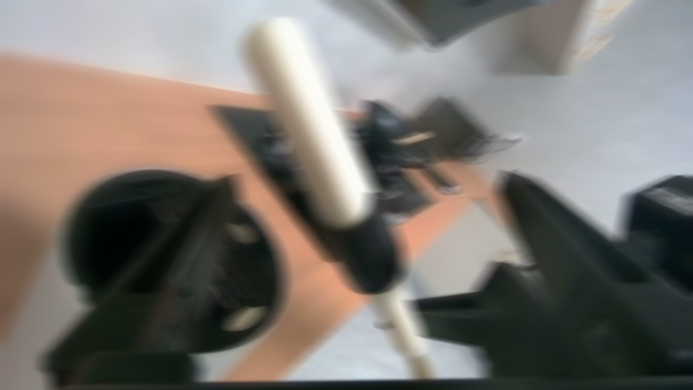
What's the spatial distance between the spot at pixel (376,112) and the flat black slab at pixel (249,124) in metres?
0.48 metres

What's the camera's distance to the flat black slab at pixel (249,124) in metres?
0.69 metres

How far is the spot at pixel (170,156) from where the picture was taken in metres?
0.51 metres

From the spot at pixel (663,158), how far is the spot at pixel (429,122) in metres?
1.17 metres

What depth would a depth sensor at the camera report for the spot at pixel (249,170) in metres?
0.61 metres

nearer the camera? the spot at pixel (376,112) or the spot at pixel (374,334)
the spot at pixel (376,112)

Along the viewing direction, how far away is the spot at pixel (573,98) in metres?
1.88 metres

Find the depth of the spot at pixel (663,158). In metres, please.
1.75 metres

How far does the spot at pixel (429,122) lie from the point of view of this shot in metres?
1.81 metres

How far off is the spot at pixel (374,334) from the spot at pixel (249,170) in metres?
1.42 metres

